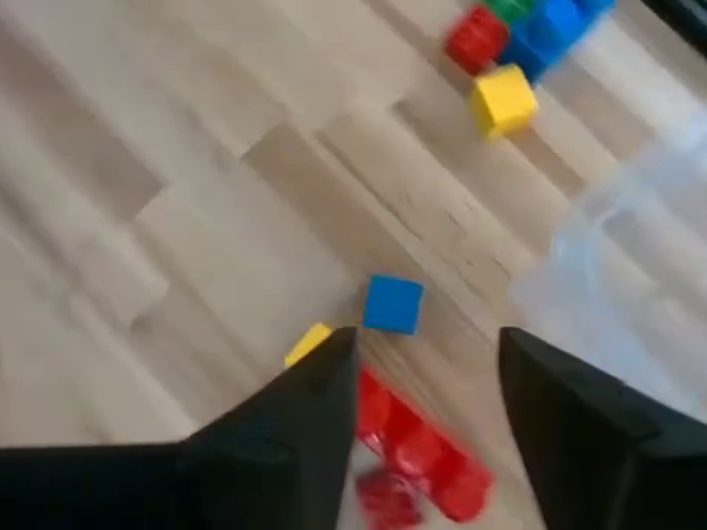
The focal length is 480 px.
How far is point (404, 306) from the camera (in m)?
0.274
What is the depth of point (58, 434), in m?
0.288
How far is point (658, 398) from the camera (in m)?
0.303
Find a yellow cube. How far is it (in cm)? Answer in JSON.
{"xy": [504, 104], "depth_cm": 29.1}
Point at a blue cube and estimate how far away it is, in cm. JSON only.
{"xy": [395, 294], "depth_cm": 27.4}
